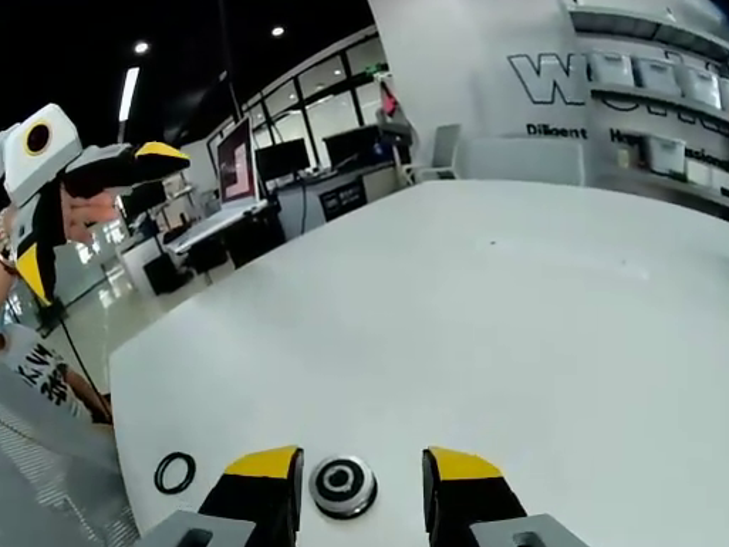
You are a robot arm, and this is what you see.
Give me the range from the camera to the spot at column 483, row 273.
(A) 38.5 cm (B) 23.5 cm
(A) 38.5 cm
Tell me which of the spot at column 297, row 466 and the spot at column 486, row 479 sits nearer to the lens.
(A) the spot at column 486, row 479 (B) the spot at column 297, row 466
(A) the spot at column 486, row 479
Would you say the spot at column 236, row 340 or the spot at column 576, row 317 is farther from the camera?
(A) the spot at column 236, row 340 (B) the spot at column 576, row 317
(A) the spot at column 236, row 340
